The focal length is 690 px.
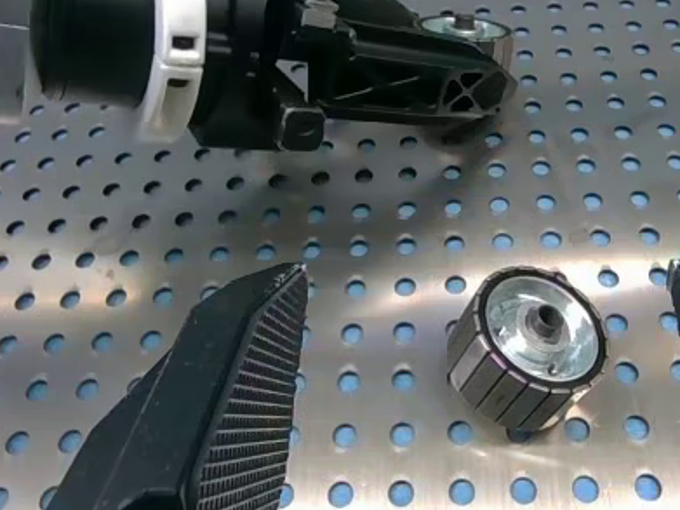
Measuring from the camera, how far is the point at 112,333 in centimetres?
21.9

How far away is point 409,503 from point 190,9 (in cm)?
13.2

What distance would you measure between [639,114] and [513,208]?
0.066 m

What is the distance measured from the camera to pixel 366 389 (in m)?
0.193

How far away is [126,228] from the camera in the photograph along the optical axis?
244 mm

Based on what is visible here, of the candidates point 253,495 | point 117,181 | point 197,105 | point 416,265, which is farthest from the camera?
point 117,181

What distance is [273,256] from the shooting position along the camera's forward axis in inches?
8.92

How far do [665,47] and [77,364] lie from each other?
0.242 metres

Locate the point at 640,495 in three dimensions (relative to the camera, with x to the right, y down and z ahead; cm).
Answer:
(7.4, 5.9, 16.6)

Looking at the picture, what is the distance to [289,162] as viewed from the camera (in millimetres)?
251

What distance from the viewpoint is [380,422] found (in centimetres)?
18.7

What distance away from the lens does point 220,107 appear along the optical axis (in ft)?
0.613

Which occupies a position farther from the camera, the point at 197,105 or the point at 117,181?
the point at 117,181

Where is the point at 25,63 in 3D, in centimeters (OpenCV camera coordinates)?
(-6.9, -4.3, 15.6)

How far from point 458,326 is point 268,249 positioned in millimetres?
73

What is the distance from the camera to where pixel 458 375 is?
0.186 meters

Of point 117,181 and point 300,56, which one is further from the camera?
point 117,181

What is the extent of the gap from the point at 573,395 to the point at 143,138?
130mm

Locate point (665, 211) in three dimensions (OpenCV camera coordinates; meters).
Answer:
(0.105, -0.014, 0.213)

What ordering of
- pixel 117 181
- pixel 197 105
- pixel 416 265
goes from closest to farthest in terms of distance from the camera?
pixel 197 105, pixel 416 265, pixel 117 181

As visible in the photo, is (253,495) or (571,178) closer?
(253,495)

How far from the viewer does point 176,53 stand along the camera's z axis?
6.55 inches

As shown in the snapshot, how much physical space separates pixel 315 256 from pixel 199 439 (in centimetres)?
15.8
